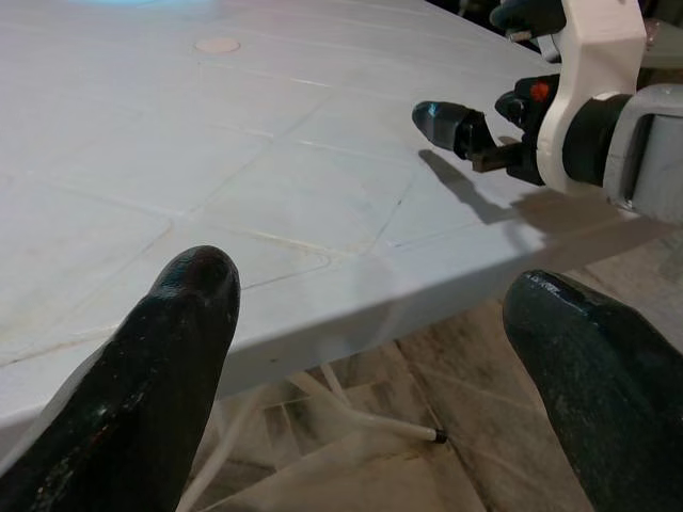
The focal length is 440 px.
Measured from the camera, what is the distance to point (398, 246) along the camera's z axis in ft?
0.833

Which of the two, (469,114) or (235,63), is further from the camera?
(235,63)

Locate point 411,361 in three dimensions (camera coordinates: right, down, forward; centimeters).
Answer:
(15.4, 23.8, 101.1)

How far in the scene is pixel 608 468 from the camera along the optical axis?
0.219 feet

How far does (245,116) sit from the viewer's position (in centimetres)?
36.0

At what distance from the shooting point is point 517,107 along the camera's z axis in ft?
0.925

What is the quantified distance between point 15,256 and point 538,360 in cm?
25.6

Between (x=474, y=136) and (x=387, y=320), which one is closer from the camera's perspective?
(x=387, y=320)

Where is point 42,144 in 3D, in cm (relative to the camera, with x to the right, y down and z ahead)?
(-21.8, -8.3, 30.7)

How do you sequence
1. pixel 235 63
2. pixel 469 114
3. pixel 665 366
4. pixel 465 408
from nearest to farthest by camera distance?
pixel 665 366, pixel 469 114, pixel 235 63, pixel 465 408

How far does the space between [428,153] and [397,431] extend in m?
0.683

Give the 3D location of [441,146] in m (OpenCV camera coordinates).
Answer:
(0.065, -0.076, 0.291)

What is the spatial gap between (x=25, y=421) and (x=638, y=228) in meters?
0.360

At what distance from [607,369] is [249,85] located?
406 millimetres

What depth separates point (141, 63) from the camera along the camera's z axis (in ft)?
1.405

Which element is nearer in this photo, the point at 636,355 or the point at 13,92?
the point at 636,355

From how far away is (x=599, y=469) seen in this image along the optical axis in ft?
0.226

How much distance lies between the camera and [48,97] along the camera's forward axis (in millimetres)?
363

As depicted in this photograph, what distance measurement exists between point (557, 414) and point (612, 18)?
21.3 cm

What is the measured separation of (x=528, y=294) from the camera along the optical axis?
92 mm

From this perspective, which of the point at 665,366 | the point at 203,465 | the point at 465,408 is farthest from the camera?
the point at 465,408

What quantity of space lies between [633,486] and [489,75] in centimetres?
48.8

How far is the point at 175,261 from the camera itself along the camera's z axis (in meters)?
0.093
